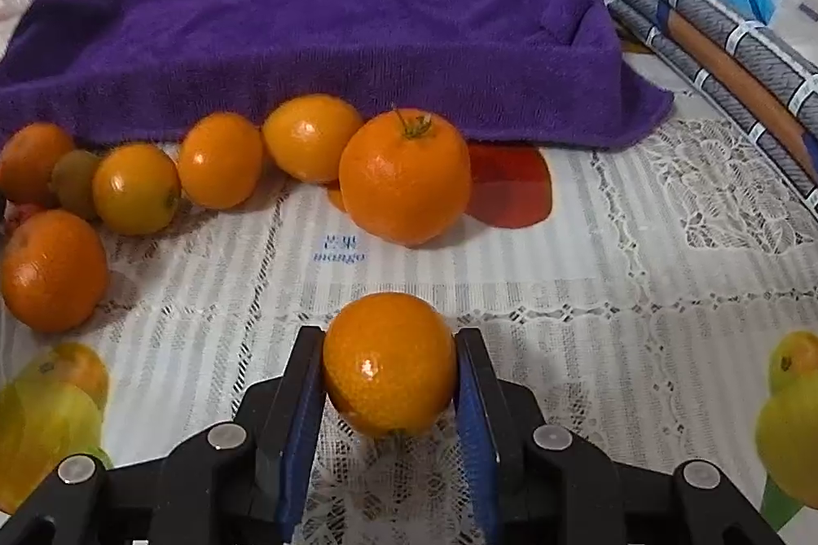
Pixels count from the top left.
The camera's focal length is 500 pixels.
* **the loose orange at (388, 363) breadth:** 29 mm
